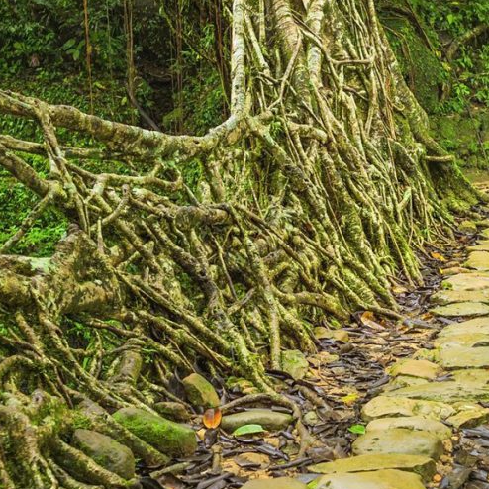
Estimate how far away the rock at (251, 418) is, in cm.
302.7
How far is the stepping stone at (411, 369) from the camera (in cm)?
369.1
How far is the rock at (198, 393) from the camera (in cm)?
312.5
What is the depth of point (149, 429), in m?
2.70
